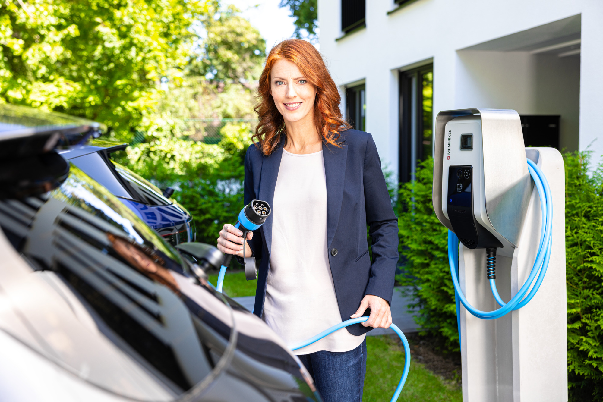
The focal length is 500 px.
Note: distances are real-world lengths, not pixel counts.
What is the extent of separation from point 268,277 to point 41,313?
117 cm

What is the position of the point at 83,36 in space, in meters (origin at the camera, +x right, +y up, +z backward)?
(-3.53, 2.68, -8.15)

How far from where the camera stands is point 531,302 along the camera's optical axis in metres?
2.11

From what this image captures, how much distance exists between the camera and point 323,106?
81.0 inches

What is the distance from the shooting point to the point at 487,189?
79.3 inches

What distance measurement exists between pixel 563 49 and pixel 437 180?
206 inches

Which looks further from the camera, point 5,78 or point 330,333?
point 5,78

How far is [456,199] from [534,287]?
469mm

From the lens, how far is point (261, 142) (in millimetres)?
2189

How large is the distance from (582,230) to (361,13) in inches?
282

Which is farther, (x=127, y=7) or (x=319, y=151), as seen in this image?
(x=127, y=7)

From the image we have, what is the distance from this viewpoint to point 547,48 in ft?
20.5

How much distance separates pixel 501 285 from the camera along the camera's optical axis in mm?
2332

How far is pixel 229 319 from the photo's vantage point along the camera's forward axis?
120cm

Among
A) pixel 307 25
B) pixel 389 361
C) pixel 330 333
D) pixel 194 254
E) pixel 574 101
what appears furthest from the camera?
pixel 307 25

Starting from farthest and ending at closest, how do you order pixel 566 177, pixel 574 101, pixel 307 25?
pixel 307 25 > pixel 574 101 > pixel 566 177

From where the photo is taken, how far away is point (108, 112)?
27.5ft

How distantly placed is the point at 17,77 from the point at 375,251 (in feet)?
27.6

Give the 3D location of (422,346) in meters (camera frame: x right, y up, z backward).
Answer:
(1.06, -1.28, -4.41)

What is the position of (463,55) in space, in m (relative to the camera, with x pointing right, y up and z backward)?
(2.02, 1.81, -6.25)

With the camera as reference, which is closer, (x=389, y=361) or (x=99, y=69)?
(x=389, y=361)

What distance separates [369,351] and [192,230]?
1840 mm

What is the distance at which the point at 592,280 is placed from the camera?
283 cm
